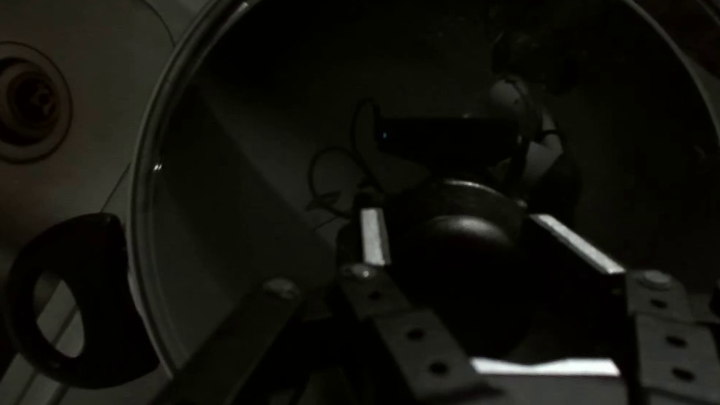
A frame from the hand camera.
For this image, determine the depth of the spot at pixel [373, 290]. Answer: 11.9cm
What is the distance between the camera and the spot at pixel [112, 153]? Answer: 52.4cm
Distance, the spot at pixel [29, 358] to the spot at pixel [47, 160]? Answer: 34.1cm
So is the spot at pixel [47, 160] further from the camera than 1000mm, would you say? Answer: no
